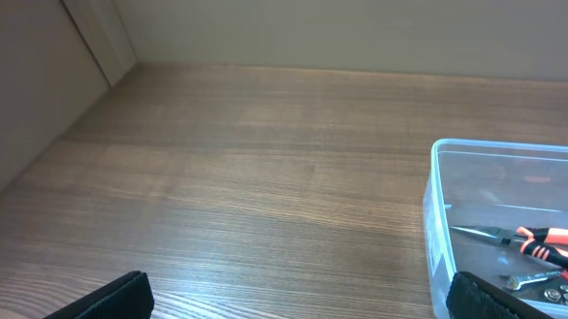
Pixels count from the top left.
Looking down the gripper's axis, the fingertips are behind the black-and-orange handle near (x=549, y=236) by 23 cm.
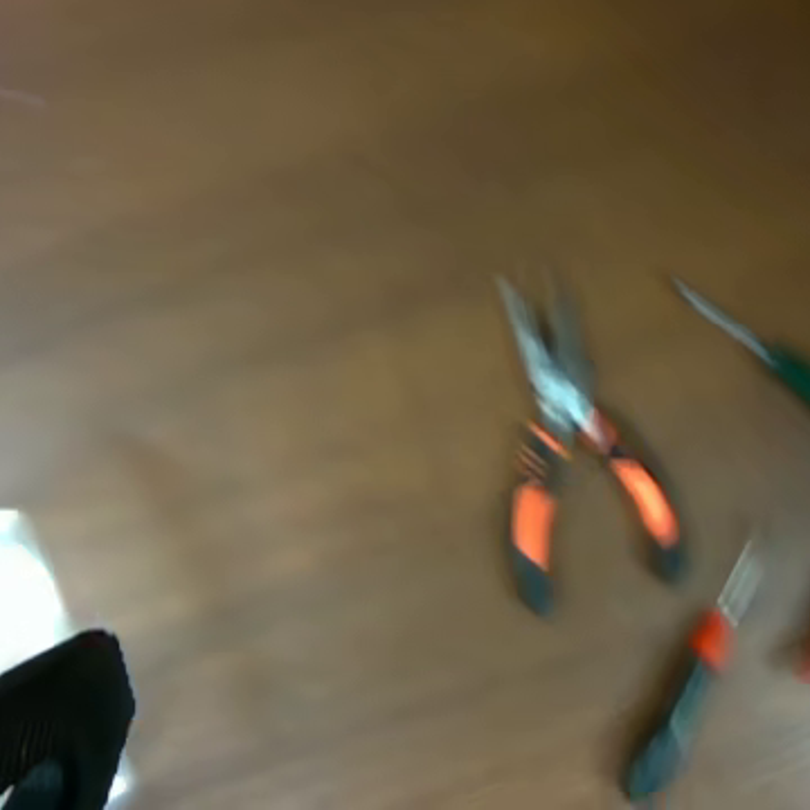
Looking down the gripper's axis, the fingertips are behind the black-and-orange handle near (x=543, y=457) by 25 cm.
